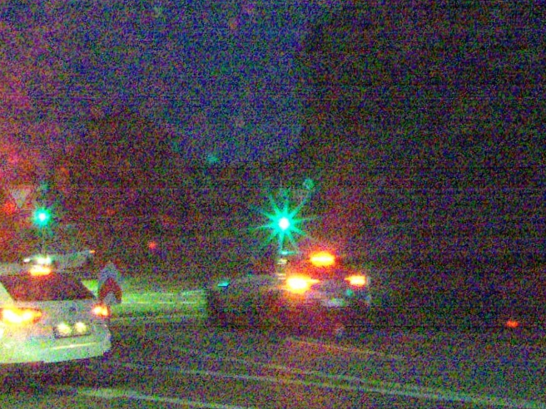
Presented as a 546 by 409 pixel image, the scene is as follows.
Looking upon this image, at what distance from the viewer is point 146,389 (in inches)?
367

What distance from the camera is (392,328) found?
56.2ft

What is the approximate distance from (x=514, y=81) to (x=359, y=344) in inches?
331

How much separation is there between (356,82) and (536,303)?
830cm

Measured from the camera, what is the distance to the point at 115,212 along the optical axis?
69.1 meters

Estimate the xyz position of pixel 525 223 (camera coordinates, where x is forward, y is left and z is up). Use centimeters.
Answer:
(1947, -612, -43)

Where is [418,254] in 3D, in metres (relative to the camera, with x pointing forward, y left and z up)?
(24.73, -4.47, -1.48)

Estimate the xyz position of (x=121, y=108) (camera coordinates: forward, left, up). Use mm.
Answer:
(70664, 12821, 7761)

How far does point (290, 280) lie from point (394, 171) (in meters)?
12.6

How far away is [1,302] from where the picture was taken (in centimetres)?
907

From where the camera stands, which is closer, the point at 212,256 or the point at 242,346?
the point at 242,346

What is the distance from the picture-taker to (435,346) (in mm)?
14152

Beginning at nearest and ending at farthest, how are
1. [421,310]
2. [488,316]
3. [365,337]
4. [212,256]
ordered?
1. [365,337]
2. [488,316]
3. [421,310]
4. [212,256]

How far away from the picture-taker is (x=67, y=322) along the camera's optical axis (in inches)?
365

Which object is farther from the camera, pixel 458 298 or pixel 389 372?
pixel 458 298

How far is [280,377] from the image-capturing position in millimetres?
10293

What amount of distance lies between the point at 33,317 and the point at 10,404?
95 centimetres

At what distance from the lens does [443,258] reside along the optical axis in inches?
905

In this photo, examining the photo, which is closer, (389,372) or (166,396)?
(166,396)

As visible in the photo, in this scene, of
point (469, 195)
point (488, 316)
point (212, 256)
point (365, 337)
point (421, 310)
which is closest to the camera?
point (365, 337)

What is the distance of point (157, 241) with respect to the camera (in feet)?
217

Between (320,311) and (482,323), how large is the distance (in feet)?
17.8

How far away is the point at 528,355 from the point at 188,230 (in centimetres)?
5980
